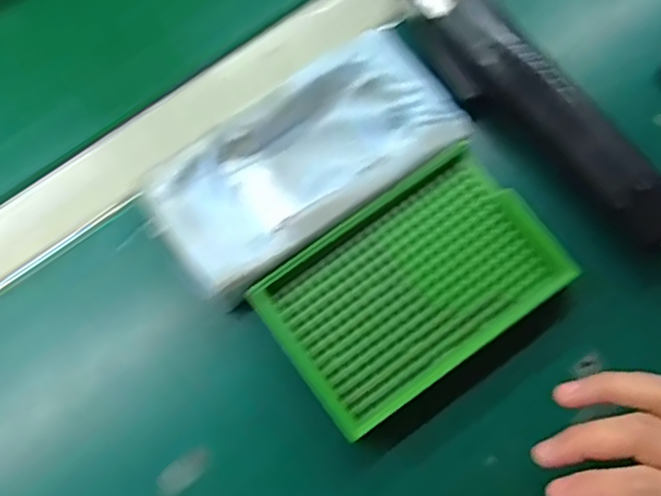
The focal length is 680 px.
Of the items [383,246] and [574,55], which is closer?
[383,246]

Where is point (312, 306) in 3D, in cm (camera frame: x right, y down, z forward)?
(-0.9, 3.0, 34.7)

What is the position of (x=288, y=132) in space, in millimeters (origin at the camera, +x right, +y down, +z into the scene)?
(-22, -62, 364)

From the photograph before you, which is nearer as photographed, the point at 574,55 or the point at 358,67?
the point at 358,67

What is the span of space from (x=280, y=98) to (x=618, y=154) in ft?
0.581

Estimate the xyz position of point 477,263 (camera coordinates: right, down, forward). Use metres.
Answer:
(0.076, 0.008, 0.349)

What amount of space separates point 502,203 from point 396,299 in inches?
2.98

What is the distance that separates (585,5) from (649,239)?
16.0cm

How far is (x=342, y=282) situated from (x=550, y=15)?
22.3cm

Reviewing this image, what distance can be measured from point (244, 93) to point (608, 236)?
0.216m

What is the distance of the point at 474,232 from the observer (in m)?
0.354

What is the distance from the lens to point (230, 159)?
355mm

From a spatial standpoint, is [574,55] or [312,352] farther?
[574,55]

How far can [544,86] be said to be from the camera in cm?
35.1

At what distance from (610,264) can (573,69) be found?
14.2 centimetres

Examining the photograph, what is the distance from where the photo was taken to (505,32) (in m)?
0.356

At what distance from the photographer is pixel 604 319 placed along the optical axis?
1.182 feet

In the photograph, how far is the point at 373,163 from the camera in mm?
357

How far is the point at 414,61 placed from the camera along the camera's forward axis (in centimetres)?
36.9

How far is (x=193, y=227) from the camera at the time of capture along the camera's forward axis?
0.344 metres

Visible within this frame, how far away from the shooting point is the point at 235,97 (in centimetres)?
39.1
